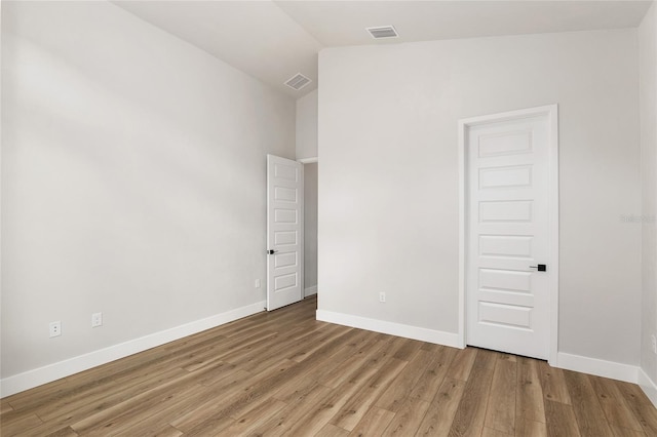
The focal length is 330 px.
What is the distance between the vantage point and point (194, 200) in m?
3.90

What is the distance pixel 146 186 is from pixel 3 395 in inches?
77.5

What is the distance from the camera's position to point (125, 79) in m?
3.24

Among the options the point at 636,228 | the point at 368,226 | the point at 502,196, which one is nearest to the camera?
the point at 636,228

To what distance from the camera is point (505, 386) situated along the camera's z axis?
8.71 feet

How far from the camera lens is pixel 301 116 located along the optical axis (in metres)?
5.54

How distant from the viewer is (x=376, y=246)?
398 centimetres

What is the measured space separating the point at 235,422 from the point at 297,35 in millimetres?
3880

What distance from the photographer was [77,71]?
2.89 metres

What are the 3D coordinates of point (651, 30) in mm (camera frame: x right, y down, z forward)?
(2375, -1386, 2447)

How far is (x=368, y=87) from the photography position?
4.05 meters

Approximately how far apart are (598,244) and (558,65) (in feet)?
5.33

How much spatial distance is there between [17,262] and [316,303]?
3638mm

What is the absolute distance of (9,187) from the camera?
2.50 metres

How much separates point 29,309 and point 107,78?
6.87ft

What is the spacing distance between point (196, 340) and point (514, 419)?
121 inches

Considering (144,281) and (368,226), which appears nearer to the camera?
(144,281)

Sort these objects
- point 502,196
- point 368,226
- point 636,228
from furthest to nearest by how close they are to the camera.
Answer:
point 368,226 → point 502,196 → point 636,228

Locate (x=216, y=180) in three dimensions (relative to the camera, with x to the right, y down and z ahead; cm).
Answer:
(-141, -48, 418)

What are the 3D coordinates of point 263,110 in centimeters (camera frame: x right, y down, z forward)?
(-96, -159, 489)

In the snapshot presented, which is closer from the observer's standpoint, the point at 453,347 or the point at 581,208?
the point at 581,208

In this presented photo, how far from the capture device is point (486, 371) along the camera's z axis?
2.90 m

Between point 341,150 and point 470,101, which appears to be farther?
point 341,150
